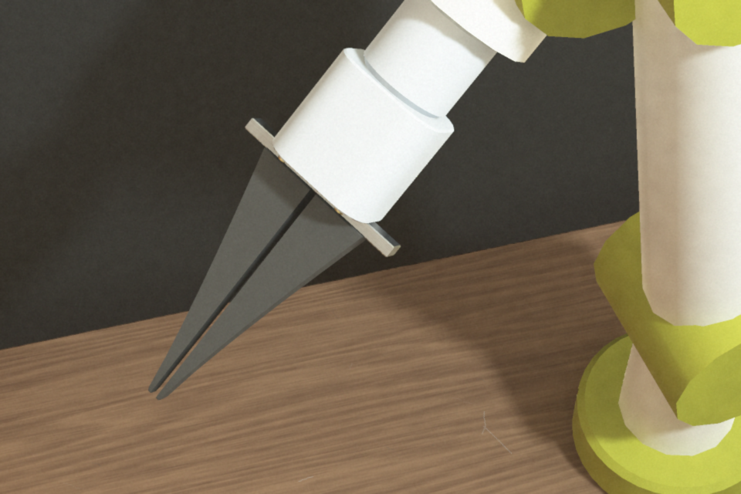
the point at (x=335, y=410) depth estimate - 1142 mm.
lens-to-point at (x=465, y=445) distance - 1129 mm.
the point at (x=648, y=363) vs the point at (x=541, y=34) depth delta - 220 mm.
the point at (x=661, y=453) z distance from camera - 1089 mm.
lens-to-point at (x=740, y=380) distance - 995 mm.
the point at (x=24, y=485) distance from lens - 1107 mm.
